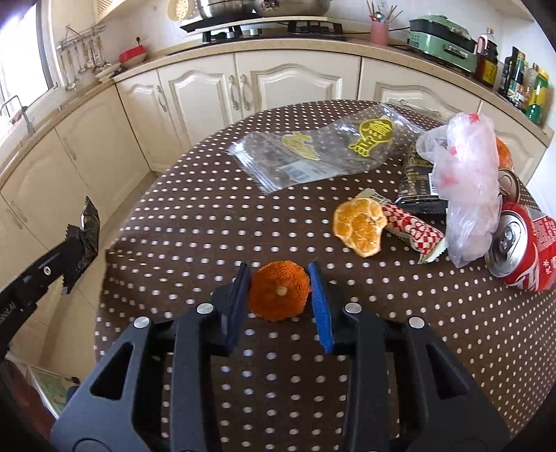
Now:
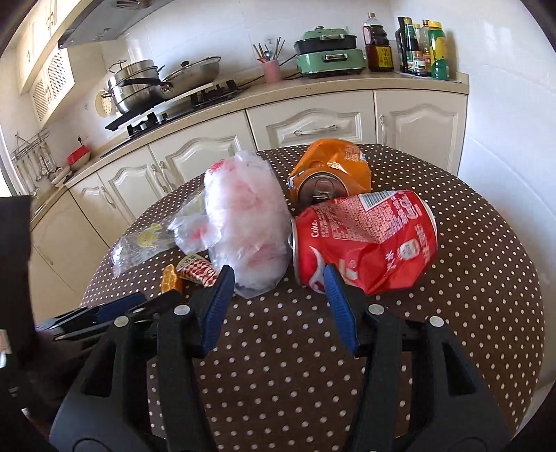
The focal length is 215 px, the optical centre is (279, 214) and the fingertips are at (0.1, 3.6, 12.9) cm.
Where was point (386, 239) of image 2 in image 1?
[542, 249]
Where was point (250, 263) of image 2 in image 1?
[486, 233]
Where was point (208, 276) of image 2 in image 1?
[420, 230]
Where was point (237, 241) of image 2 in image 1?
[486, 206]
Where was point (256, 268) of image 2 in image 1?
[485, 239]
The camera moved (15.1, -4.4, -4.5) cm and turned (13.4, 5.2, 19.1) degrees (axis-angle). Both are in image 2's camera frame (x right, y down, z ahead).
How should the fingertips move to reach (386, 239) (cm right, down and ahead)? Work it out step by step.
Same point in image 1: (542, 249)
Lens distortion: too large to triangulate
Depth ~ 12.4 cm
Right of the camera ~ 6.8 cm
Down from the camera ~ 1.6 cm
From the fingertips = (right, down, depth) - fingertips = (6.8, 1.6, 12.4) - (0.1, 3.6, 12.9) = (6.7, -2.0, -0.5) cm
Between the fingers? no
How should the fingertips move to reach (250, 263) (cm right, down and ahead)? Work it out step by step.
Same point in image 1: (486, 233)
Lens distortion: too large to triangulate
Depth ~ 14.9 cm
Right of the camera = (x - centre x) * depth / focal length = (250 - 279) * 14.9 / 215 = -2.0 cm
Down from the camera = (y - centre y) * depth / focal length = (263 - 214) * 14.9 / 215 = 3.4 cm
From the fingertips = (right, down, depth) - fingertips = (-2.0, 3.4, 14.9) - (0.1, 3.6, 12.9) = (-2.1, -0.2, 2.0) cm
Between the fingers? no
